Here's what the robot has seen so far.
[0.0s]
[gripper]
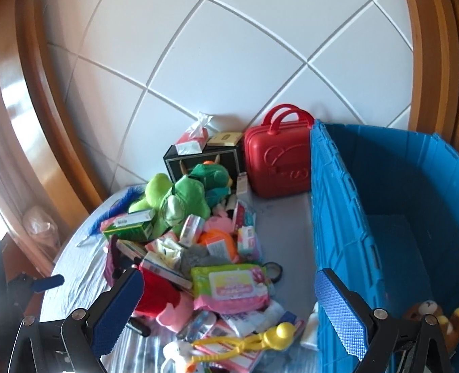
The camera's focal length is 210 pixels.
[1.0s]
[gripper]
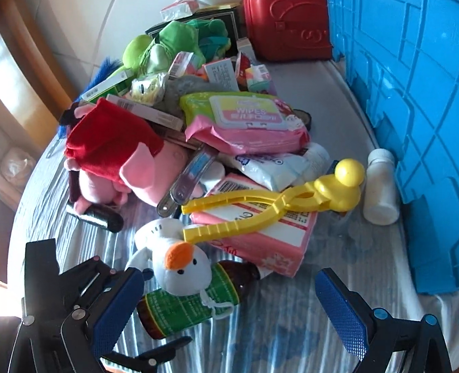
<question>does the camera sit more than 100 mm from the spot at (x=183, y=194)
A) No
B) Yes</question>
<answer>B</answer>
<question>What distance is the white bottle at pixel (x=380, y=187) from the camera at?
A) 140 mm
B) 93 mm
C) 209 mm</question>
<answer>C</answer>
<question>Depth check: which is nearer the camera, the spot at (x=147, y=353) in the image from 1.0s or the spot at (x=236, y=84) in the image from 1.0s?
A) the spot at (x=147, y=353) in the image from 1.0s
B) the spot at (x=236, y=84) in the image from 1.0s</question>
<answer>A</answer>
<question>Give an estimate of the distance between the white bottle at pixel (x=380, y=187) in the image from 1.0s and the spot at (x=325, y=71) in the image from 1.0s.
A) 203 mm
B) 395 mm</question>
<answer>B</answer>
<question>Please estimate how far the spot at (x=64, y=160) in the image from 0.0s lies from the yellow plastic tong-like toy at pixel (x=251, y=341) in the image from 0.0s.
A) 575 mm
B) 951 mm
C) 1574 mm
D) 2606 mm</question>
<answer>B</answer>
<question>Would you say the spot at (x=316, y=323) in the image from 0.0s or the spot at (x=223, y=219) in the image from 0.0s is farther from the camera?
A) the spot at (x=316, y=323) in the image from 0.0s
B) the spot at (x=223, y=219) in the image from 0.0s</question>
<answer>B</answer>
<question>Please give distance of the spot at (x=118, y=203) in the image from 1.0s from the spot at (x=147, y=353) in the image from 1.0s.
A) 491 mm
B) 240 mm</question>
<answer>B</answer>
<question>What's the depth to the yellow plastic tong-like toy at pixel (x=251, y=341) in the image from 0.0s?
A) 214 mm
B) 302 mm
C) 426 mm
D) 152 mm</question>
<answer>B</answer>
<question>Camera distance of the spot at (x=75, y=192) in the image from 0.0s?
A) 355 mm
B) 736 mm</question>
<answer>B</answer>
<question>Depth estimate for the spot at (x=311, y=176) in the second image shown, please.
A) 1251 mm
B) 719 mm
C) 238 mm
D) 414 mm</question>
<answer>C</answer>
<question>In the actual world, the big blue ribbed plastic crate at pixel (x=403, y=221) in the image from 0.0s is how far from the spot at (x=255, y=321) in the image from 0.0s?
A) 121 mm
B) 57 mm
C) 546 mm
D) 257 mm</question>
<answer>C</answer>
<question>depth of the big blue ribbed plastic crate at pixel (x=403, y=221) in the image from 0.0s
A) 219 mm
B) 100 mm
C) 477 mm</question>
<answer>C</answer>
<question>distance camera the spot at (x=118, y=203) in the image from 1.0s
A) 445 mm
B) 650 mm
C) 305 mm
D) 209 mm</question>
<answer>C</answer>
